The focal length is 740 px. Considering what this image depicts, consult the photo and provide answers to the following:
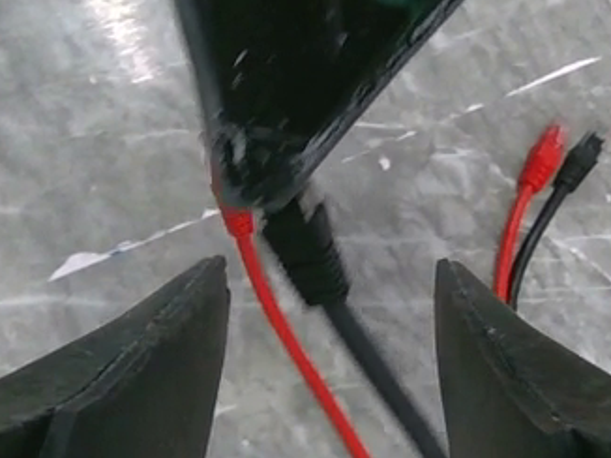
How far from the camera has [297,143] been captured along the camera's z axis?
0.438 feet

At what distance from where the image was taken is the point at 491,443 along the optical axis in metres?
0.085

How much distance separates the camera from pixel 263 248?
32.1 cm

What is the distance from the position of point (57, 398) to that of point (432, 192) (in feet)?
0.907

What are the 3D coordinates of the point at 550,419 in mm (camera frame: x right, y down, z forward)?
(24, 18, 71)

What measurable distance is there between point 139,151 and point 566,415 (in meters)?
0.265

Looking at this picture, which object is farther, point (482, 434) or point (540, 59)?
point (540, 59)

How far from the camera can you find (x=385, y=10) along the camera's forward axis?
0.118m

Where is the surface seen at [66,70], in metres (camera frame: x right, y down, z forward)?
(-0.100, -0.067, 0.313)

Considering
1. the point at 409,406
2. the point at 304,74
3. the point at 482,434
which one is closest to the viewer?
the point at 482,434

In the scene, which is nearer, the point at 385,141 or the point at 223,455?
the point at 223,455

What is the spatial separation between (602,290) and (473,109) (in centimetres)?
10.9

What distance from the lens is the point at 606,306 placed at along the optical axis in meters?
0.356

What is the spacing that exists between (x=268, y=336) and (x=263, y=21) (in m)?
0.211

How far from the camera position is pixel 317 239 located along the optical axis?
0.152 meters

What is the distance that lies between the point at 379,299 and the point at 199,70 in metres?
0.217

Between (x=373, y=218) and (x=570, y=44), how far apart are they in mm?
147

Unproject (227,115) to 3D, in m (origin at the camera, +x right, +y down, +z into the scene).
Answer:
(-0.014, -0.020, 0.131)

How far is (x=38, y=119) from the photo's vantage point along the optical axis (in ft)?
1.008

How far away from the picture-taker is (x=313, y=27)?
0.120 metres

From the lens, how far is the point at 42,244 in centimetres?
30.1

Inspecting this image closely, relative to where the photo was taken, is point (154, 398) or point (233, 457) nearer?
point (154, 398)

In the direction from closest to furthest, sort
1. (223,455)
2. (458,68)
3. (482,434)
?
1. (482,434)
2. (223,455)
3. (458,68)
